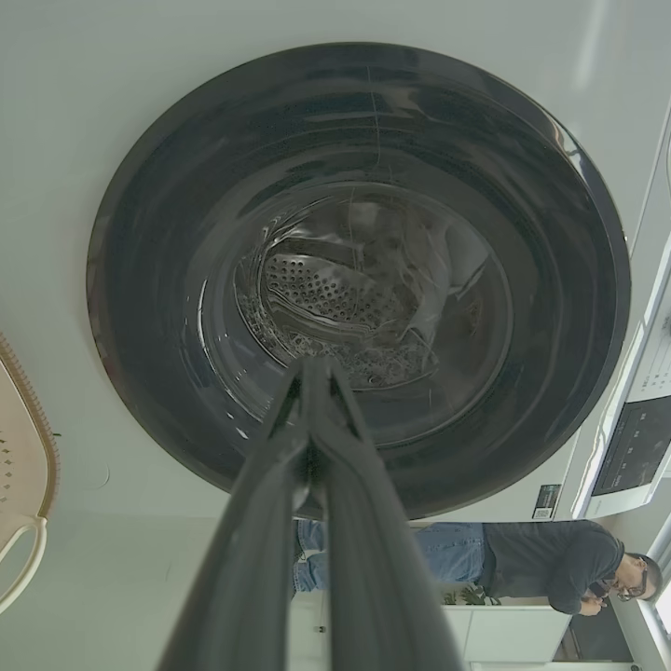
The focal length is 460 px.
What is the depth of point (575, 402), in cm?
40.9
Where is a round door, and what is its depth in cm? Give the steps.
Pixel: (175, 233)
Edges: (91, 237), (628, 312)
Size in the image = √((628 - 91)² + (312 - 237)²) = 542 px
Actual size ≈ 44.5 cm
Distance from the camera = focal length · actual size / size in the image = 460 · 44.5 / 542 = 37.8 cm
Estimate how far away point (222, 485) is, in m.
0.533
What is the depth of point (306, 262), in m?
0.461
